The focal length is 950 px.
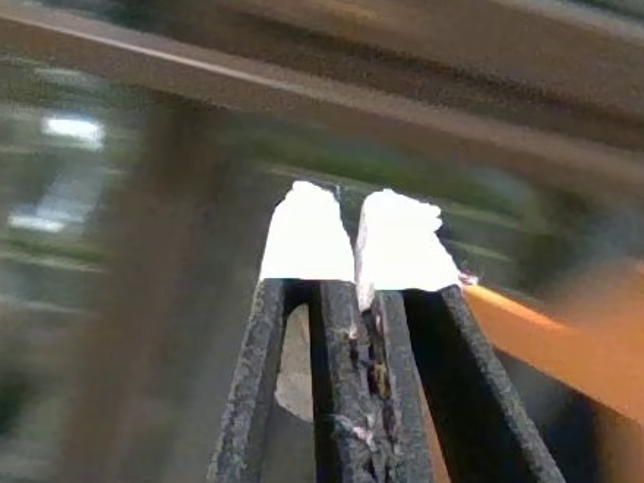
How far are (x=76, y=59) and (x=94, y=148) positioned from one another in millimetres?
129

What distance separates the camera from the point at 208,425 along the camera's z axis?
1.05m

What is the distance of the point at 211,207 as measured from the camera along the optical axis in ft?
2.86

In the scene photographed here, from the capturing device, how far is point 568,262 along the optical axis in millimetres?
908

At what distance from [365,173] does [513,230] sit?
151 millimetres

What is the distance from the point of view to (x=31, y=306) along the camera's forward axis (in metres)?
0.95

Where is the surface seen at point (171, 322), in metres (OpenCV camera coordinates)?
(-0.152, 0.081, 0.940)

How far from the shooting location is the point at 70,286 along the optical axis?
941mm

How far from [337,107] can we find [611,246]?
0.31 meters

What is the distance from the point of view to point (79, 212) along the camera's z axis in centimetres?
88.3

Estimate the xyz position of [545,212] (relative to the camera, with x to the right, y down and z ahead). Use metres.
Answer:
(0.199, -0.026, 0.872)

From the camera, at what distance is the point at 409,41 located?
2.537 feet

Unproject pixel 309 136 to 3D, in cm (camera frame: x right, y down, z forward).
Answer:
(-1.3, -9.1, 82.9)

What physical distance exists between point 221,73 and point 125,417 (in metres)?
0.45

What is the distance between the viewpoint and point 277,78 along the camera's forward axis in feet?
2.47

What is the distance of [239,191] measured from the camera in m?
0.86
